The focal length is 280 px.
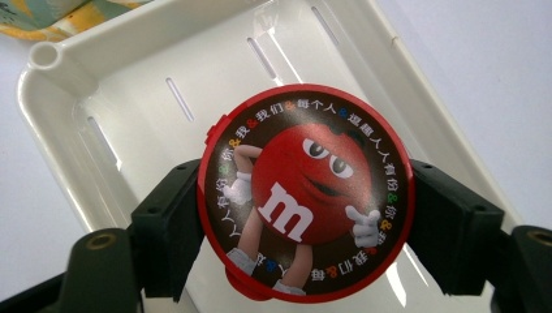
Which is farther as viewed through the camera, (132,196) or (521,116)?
(521,116)

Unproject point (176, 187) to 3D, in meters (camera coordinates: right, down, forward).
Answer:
(-0.027, 0.008, 0.078)

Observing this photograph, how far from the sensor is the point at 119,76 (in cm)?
18.8

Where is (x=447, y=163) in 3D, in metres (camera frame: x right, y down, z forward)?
(0.114, 0.004, 0.186)

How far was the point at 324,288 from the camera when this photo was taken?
7.9 centimetres

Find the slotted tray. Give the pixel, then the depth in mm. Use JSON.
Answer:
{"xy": [129, 91], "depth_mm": 187}

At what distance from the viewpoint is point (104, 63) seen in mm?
175

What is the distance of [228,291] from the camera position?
0.176 metres

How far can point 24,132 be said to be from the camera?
17.8cm

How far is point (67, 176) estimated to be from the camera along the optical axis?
0.141m

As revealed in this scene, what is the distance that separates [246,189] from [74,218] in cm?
15.0

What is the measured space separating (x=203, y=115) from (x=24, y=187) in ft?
0.387

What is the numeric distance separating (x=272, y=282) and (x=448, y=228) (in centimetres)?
4.9

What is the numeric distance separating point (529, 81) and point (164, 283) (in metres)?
0.293

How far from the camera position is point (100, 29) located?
0.154m

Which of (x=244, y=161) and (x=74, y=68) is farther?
(x=74, y=68)

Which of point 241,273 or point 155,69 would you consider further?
point 155,69

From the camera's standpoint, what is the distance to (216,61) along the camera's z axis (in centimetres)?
19.7
